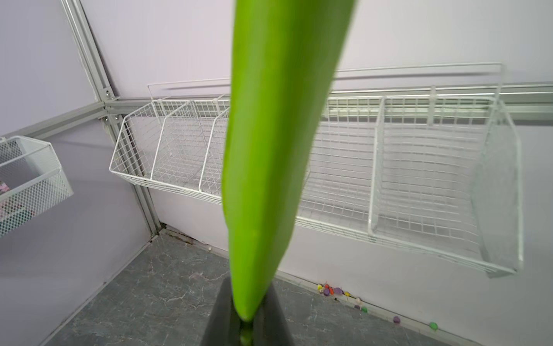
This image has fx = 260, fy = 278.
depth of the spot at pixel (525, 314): 42.7 cm
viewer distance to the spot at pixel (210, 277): 63.0 cm
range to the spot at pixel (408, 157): 39.1 cm
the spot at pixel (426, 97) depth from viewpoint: 31.6 cm
